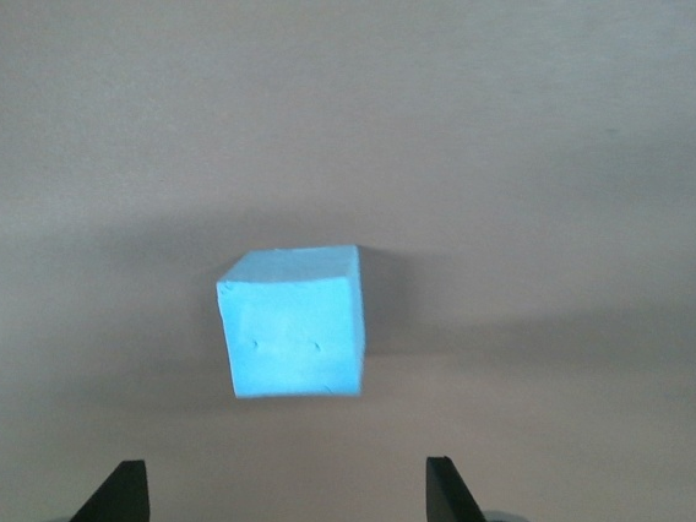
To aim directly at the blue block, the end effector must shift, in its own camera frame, up.
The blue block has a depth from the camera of 18.0 cm.
